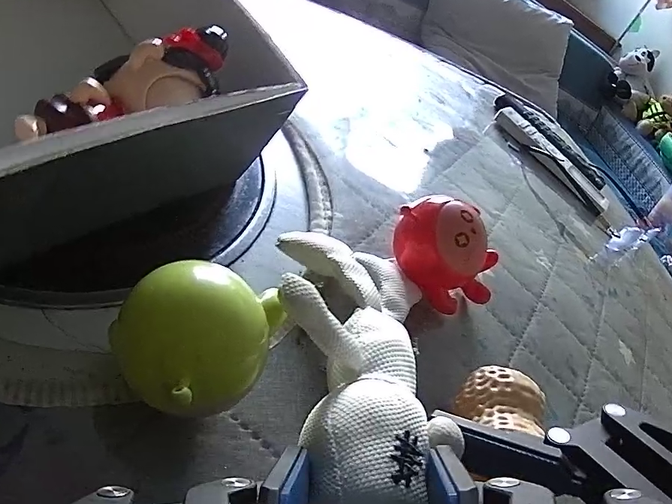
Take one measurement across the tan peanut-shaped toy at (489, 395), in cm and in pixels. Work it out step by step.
Physical size ≈ 3.8 cm
Opposite edges: (458, 389), (545, 407)
Apparent size = √((545 - 458)² + (407 - 389)²) = 89 px
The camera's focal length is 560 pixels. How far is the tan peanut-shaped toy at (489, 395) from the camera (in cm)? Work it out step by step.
Depth = focal length · physical size / apparent size = 560 · 3.8 / 89 = 23.9 cm
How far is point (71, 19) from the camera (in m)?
0.24
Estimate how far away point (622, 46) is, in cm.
228.0
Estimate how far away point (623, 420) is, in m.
0.18
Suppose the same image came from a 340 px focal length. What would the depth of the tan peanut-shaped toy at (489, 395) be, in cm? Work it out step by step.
Depth = focal length · physical size / apparent size = 340 · 3.8 / 89 = 14.5 cm
